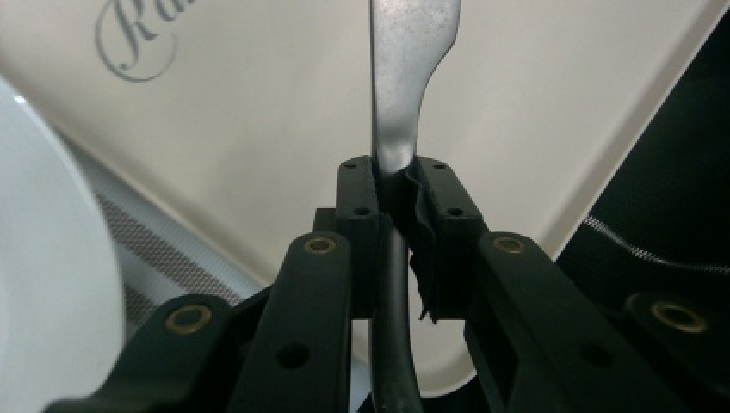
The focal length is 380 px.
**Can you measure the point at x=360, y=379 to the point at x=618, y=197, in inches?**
About 7.2 inches, straight-line.

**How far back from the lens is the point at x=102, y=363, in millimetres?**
Approximately 123 millimetres.

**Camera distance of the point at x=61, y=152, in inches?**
4.6 inches.

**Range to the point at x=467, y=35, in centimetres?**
Roughly 19.4 centimetres from the viewpoint.

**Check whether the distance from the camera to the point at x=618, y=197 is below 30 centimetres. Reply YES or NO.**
YES

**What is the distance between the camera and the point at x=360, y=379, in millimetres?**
172 millimetres from the camera.

